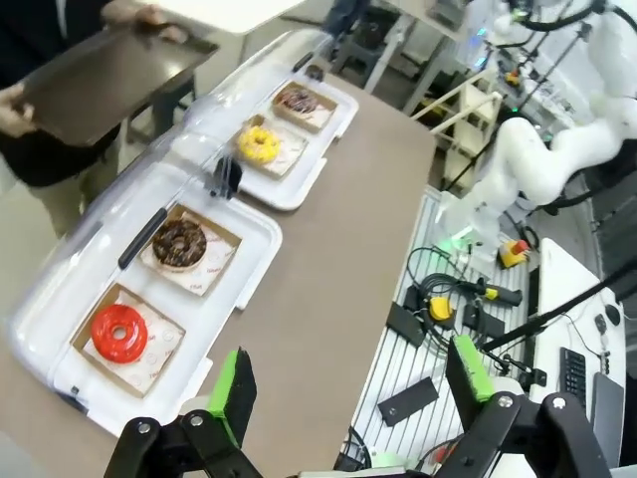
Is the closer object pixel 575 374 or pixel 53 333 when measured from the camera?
pixel 53 333

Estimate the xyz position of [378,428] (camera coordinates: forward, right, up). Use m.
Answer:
(0.701, 0.131, -0.398)

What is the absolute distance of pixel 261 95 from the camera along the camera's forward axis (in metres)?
0.60

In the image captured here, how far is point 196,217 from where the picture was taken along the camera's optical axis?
2.053ft

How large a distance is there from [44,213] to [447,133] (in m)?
2.41

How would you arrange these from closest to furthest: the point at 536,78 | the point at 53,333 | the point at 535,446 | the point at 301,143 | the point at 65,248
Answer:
the point at 535,446, the point at 53,333, the point at 65,248, the point at 301,143, the point at 536,78

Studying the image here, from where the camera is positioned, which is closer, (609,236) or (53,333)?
(53,333)

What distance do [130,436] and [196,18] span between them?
1.31 m

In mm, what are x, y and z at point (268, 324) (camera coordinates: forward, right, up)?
(596, -83, -136)

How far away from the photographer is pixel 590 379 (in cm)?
87.3

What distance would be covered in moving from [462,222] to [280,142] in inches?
22.22

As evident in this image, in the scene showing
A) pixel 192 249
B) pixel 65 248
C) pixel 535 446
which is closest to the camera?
pixel 535 446

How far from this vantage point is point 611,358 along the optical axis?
94.2cm

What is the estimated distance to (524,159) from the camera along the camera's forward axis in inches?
29.57

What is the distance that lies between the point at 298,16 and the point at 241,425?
12.147 feet

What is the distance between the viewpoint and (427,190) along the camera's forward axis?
1.13m

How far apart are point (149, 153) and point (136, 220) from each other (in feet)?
0.45

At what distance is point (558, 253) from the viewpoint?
3.684 ft

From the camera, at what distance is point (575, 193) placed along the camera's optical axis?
10.547 feet

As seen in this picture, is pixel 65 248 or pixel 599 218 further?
pixel 599 218

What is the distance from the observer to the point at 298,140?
815mm

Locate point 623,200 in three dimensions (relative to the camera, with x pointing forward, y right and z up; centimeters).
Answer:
(263.2, 302.8, 42.2)

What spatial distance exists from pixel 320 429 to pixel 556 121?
240.9 cm
